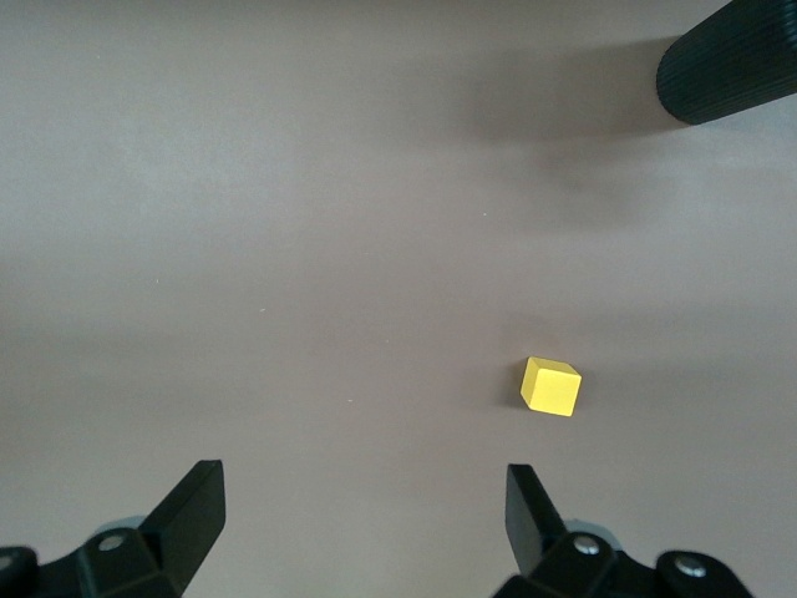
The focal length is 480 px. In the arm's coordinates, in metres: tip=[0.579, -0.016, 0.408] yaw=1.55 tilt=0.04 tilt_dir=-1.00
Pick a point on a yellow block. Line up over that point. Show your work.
Yellow block: at (549, 389)
Spot straight below the gripper: (401, 303)
Offset right in the picture ~ 0.164 m
Offset up in the picture ~ -0.092 m
Picture right, in the arm's axes = (cos(yaw), sin(yaw)) = (cos(1.55), sin(1.55)) = (0.021, 1.000)
Picture up, in the arm's axes = (-sin(yaw), cos(yaw)) = (-1.000, 0.021)
Move = offset right * picture right + offset up * picture up = 0.164 * (0.021, 1.000) + (-0.092) * (-1.000, 0.021) = (0.095, 0.162) m
Target = tip + move = (0.579, -0.016) + (0.095, 0.162) = (0.674, 0.146) m
Distance to move = sqrt(0.095**2 + 0.162**2) = 0.188 m
Lined up before moving (within 0.02 m)? 0.188 >= 0.02, so no
